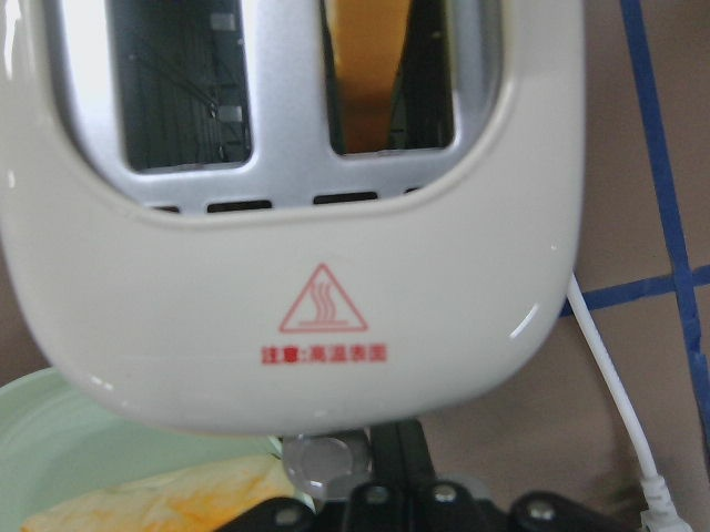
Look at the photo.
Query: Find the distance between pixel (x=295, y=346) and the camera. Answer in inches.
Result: About 4.1 inches from the camera.
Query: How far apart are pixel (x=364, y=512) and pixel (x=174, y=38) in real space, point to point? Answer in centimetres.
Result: My estimate is 12.0 centimetres.
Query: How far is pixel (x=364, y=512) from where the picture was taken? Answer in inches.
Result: Roughly 4.2 inches.
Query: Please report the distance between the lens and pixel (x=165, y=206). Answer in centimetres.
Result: I'd estimate 10.5 centimetres.
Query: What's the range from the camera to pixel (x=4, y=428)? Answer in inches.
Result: 9.7 inches.
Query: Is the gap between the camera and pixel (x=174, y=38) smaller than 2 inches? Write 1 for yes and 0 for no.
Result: 0
